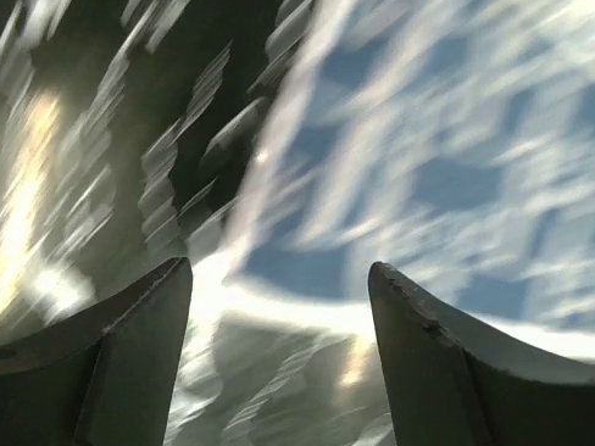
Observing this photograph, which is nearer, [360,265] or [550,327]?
[360,265]

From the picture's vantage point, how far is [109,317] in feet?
0.307

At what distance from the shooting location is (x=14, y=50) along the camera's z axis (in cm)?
16.9

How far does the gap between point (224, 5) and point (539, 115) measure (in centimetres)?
15.8

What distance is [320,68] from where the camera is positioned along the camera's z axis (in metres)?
0.200

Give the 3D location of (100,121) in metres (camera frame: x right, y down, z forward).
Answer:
(-0.077, -0.040, 0.183)

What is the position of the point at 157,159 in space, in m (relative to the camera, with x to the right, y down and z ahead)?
(-0.057, -0.026, 0.192)

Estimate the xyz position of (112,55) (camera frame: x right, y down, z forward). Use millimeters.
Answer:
(-71, -64, 178)

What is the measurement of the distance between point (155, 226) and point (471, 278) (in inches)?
6.24

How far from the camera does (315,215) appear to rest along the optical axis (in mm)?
215

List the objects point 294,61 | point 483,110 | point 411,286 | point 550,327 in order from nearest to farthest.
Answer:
1. point 411,286
2. point 294,61
3. point 483,110
4. point 550,327

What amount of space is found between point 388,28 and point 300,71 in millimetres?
43

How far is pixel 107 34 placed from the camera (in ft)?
0.577

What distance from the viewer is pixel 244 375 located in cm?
22.6

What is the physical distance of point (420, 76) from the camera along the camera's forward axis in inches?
8.35

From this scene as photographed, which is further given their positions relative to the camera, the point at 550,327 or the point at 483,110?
the point at 550,327

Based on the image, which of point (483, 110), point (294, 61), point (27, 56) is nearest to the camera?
point (27, 56)

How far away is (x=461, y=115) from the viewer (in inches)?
8.73

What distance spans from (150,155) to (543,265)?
0.681ft

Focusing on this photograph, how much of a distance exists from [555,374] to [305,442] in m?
0.204

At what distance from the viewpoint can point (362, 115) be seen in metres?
0.210

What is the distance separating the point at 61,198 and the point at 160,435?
11.0cm
